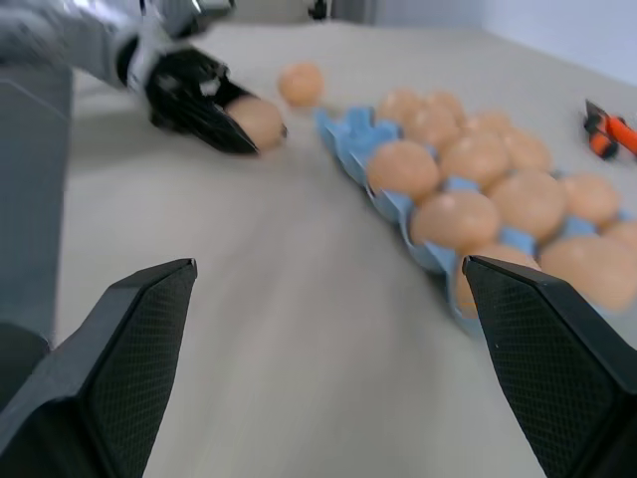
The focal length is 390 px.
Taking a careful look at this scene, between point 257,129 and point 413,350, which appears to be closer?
point 413,350

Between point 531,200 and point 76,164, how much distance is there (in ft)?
0.987

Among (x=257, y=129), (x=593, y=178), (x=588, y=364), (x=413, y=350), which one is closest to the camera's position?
(x=588, y=364)

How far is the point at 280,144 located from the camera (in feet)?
1.107

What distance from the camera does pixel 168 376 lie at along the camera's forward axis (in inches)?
3.21

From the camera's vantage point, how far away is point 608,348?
2.40 inches

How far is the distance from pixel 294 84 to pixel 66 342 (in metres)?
0.370

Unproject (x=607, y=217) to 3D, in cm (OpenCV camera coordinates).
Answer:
(17.1, -1.1, 22.6)

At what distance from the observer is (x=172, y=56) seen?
30.0 cm

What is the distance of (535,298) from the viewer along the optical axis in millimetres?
73

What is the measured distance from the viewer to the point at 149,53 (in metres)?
0.296

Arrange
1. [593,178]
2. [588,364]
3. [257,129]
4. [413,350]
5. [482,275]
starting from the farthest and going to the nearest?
[257,129] → [593,178] → [413,350] → [482,275] → [588,364]

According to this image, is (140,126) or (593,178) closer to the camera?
(593,178)

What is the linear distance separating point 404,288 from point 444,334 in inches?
1.34

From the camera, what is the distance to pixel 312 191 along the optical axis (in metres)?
0.285

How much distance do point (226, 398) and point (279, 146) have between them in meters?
0.226

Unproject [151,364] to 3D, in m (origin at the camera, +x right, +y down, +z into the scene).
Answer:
(-0.030, 0.024, 0.074)

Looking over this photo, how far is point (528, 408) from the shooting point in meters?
0.075

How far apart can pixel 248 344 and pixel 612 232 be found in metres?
0.201

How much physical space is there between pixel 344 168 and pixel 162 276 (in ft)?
0.809

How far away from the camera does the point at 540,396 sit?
0.234ft

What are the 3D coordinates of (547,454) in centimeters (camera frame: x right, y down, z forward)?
(4.2, 3.9, 6.9)

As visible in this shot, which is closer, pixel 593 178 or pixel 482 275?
pixel 482 275
